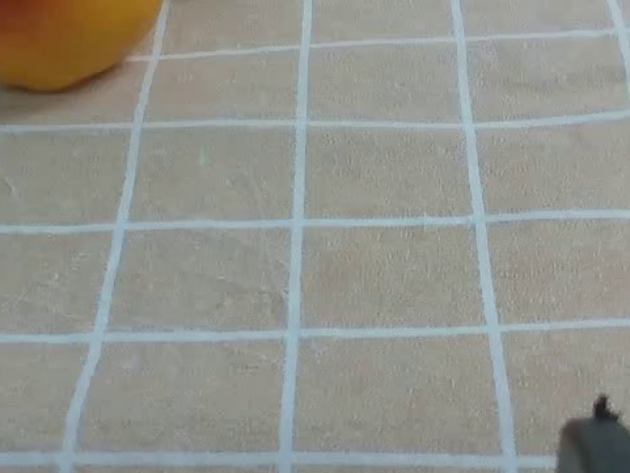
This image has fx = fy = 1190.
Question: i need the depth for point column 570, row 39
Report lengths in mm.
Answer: 368 mm

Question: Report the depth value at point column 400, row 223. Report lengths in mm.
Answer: 315 mm

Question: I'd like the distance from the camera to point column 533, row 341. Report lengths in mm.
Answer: 284 mm

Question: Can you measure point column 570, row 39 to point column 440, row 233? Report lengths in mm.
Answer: 94 mm

